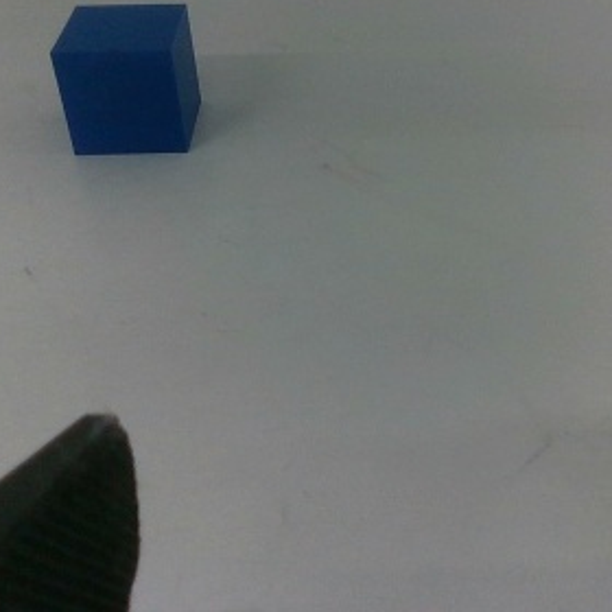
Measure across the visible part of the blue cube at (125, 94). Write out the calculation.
Real size ≈ 6.8 cm
Edge pixels: (125, 5), (125, 154)
Apparent size = 154 − 5 = 149 px
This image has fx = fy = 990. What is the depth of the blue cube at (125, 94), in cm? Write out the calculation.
Depth = focal length × real size / apparent size = 990 × 6.8 / 149 = 45.2 cm
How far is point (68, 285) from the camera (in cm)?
38.3
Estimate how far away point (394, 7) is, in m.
0.596
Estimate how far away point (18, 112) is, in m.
0.492
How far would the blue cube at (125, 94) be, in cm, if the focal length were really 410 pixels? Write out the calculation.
Depth = focal length × real size / apparent size = 410 × 6.8 / 149 = 18.7 cm
